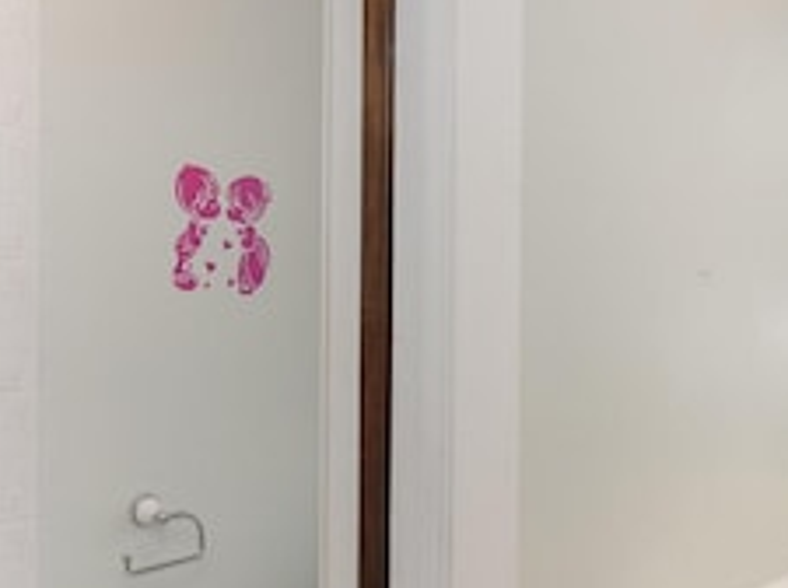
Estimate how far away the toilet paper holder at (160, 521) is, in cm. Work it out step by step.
Edge pixels: (122, 554), (206, 554)
Physical size ≈ 15.6 cm
Apparent size = 206 − 122 = 84 px
Focal length ≈ 990 px
Depth = focal length × physical size ÷ apparent size = 990 × 15.6 ÷ 84 = 183.9 cm
